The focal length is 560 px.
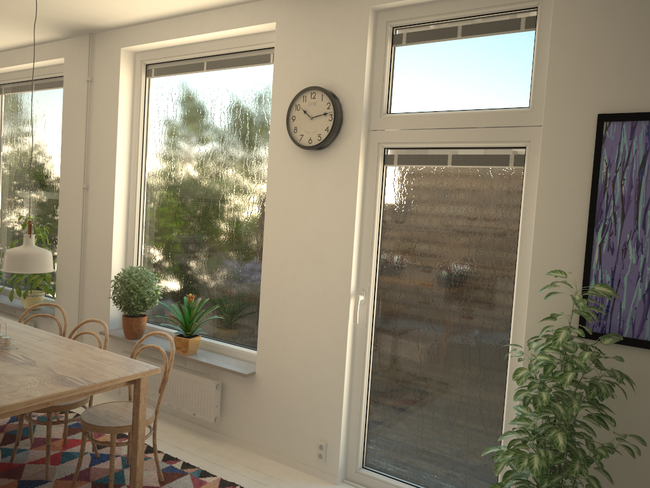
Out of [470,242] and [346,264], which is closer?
[470,242]

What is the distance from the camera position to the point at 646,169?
2384mm

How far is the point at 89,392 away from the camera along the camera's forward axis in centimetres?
267

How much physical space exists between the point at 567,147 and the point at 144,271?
3099mm

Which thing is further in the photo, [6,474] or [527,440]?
[6,474]

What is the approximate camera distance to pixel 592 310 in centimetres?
251

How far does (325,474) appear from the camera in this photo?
10.9 feet

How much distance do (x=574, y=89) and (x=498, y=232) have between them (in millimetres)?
762

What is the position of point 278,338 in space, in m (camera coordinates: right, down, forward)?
(-0.29, 0.62, 3.53)

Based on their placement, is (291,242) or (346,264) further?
(291,242)

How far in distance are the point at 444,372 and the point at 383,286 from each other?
1.91 feet

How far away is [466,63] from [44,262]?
233 cm

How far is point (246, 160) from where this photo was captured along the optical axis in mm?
3899

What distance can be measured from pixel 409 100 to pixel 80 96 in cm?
297

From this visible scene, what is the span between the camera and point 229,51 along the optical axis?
3954 mm

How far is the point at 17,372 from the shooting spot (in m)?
2.62

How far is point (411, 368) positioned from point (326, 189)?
1134 mm

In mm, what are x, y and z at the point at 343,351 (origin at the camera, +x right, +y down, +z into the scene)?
(109, 648, 3265)

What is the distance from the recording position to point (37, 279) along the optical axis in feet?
15.8

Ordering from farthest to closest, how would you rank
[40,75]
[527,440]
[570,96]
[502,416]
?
1. [40,75]
2. [502,416]
3. [570,96]
4. [527,440]

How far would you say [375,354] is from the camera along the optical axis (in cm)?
328

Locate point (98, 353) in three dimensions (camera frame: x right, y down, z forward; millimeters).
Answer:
(-1212, 609, 3016)

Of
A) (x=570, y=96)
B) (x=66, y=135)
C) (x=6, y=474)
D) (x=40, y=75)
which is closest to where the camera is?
(x=570, y=96)
